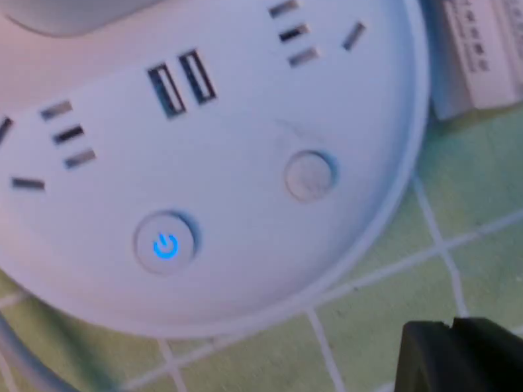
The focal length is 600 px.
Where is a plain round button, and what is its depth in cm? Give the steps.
Position in the image: (309, 176)
Edges: (291, 159), (325, 194)
Apparent span = sqrt((325 - 291)^2 + (194 - 159)^2) = 49 px
Actual span: about 1.3 cm
Depth = focal length * actual span / apparent span = 600 * 1.3 / 49 = 15.9 cm
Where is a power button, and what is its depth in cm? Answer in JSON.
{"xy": [165, 242], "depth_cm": 15.5}
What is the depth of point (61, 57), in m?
0.148
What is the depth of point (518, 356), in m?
0.101
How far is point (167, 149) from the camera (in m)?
0.154
